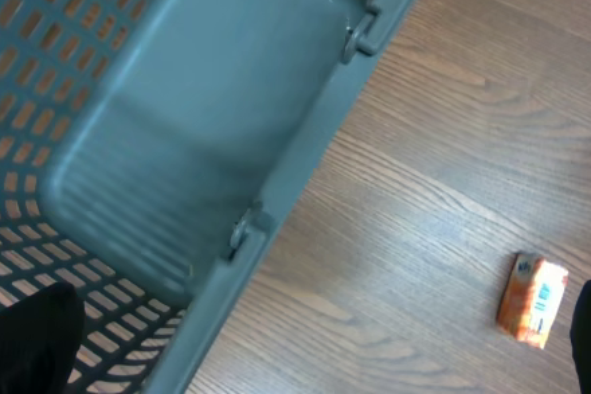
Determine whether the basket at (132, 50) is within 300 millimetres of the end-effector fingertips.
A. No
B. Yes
A
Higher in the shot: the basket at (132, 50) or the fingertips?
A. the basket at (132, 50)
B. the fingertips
A
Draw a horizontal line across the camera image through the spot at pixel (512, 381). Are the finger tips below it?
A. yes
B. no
B
